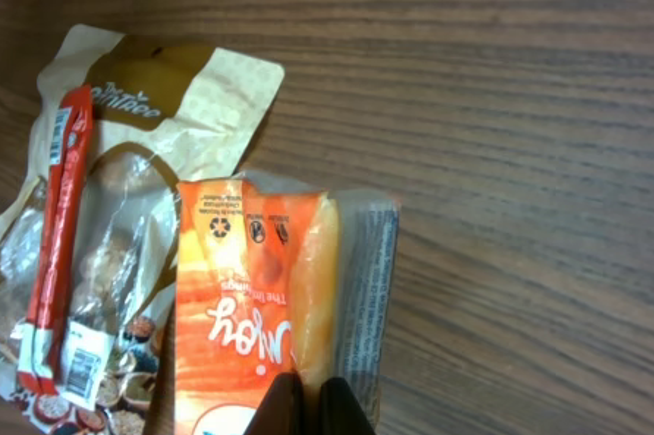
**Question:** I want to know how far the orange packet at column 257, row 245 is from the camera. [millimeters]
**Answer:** I'd estimate 103 millimeters.

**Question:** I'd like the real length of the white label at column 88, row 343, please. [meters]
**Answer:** Estimated 0.038 meters.

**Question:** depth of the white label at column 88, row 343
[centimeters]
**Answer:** It's roughly 23.3 centimeters from the lens.

